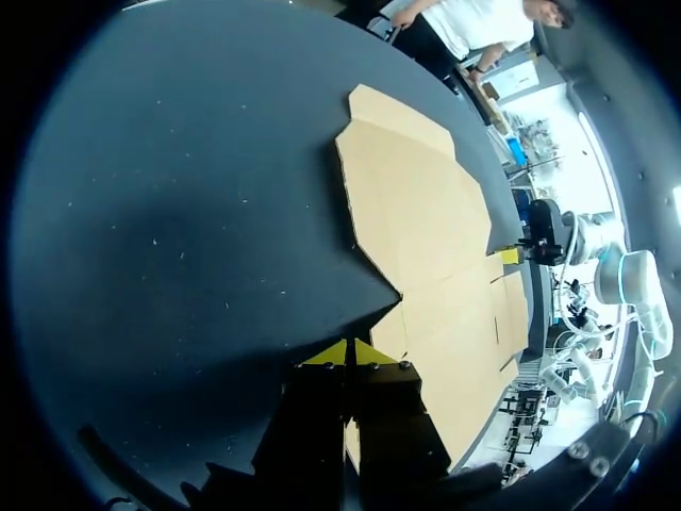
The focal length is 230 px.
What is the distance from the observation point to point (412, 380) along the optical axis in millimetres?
69

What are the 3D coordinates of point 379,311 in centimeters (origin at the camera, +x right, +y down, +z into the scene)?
(1.8, 3.0, 13.4)

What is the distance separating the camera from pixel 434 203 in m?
0.198

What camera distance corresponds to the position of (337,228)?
4.94 inches

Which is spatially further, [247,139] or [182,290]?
[247,139]

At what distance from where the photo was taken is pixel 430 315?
0.165 meters

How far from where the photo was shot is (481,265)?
9.77 inches

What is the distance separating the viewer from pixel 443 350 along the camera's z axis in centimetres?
17.0

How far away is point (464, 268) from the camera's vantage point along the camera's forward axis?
214mm

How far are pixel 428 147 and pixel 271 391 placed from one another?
0.264 m

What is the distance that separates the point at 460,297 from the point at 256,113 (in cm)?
22.7

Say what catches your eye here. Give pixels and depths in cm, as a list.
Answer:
- cardboard (426,224): 18.1 cm

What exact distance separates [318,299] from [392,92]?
0.820 ft

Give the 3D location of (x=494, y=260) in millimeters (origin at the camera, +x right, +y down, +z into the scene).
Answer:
(208, -4, 276)

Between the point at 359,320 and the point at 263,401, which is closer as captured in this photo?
the point at 263,401

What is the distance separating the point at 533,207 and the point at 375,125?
0.333 metres

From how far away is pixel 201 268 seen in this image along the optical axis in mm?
79

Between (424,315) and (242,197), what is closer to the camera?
(242,197)
